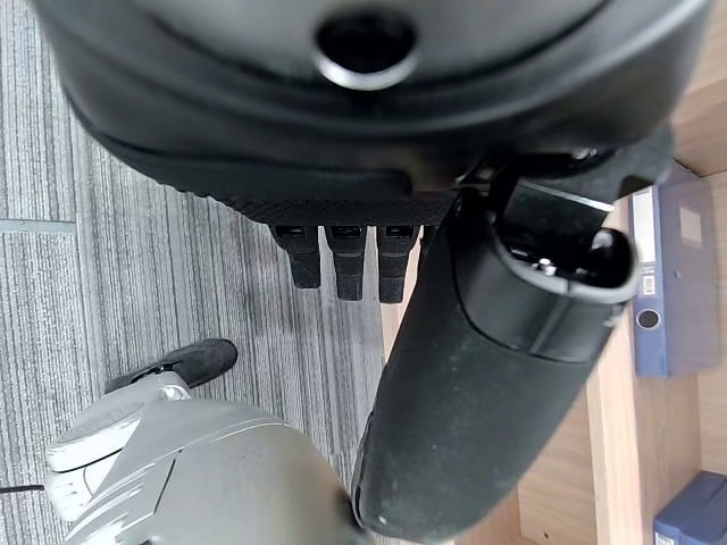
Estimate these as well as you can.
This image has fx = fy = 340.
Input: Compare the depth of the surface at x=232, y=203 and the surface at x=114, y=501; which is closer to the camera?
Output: surface at x=232, y=203
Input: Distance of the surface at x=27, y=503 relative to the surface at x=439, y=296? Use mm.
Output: 736
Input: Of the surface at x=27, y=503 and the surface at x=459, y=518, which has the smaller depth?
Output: surface at x=459, y=518
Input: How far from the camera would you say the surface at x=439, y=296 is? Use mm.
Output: 65
